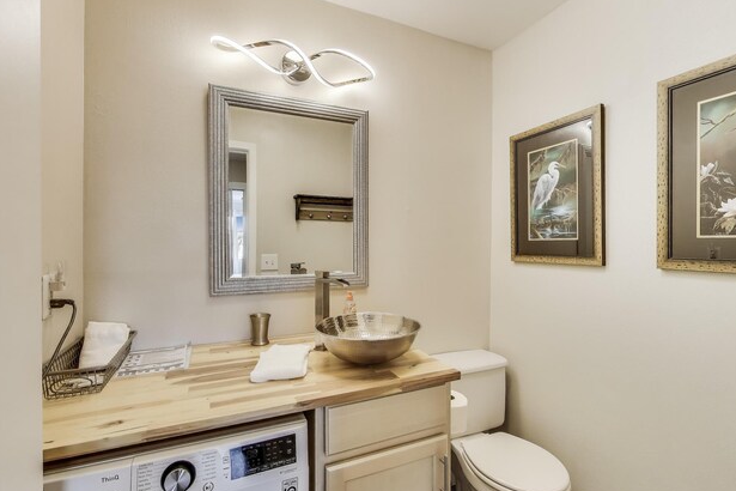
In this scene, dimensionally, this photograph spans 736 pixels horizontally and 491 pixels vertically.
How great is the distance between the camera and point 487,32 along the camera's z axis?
1801mm

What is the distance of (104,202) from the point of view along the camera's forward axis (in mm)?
1241

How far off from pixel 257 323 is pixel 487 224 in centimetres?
139

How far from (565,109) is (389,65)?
2.91 ft

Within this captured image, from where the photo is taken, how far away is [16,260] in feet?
1.59

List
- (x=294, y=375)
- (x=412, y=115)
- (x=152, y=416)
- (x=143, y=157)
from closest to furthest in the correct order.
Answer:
(x=152, y=416)
(x=294, y=375)
(x=143, y=157)
(x=412, y=115)

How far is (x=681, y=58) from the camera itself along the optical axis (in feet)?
3.82

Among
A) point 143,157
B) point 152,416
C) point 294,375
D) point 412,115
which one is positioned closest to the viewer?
point 152,416

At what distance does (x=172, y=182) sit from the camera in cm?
133

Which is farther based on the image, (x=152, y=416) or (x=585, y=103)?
(x=585, y=103)

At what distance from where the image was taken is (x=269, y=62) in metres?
1.47

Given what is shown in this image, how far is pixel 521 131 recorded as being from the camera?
1.79m

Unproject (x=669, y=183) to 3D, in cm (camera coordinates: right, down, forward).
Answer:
(110, -22, 119)

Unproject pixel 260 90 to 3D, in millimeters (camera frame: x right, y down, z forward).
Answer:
(-473, -681, 1454)

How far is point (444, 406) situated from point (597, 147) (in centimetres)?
124

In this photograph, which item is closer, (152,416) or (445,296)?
(152,416)

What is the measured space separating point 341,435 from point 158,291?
2.99 feet

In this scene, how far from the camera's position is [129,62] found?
1.27 metres

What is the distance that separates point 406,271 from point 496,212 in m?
0.68

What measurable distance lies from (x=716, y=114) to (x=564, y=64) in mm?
692

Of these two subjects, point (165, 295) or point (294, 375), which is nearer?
point (294, 375)

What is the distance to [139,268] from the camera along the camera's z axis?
128 centimetres

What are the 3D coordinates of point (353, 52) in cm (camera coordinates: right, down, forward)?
(-7, -95, 163)
